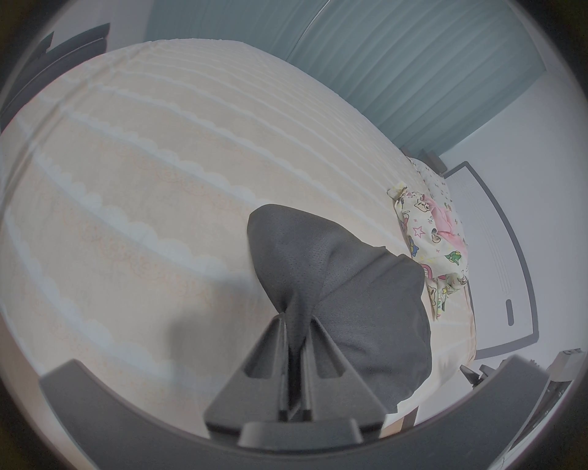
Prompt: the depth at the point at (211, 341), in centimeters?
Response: 8.6 cm.

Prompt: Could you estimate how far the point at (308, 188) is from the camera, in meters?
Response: 0.200 m.

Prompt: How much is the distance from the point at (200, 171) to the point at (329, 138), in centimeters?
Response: 29.0 cm.

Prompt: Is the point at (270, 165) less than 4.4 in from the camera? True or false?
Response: False.

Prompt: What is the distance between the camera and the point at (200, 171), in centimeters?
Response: 13.2 cm.

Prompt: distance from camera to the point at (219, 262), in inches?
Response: 4.4 in.

